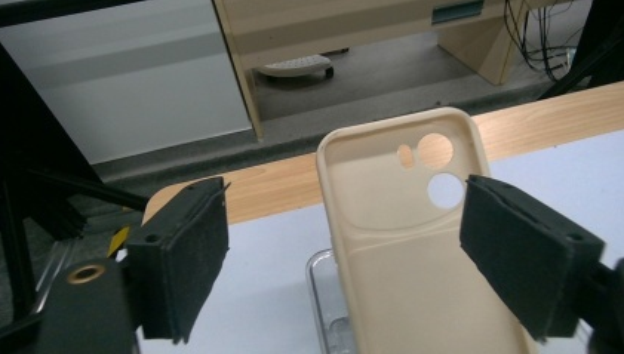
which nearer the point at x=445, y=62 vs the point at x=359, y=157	The point at x=359, y=157.
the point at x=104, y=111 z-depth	1.23 m.
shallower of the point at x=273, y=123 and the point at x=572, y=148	The point at x=572, y=148.
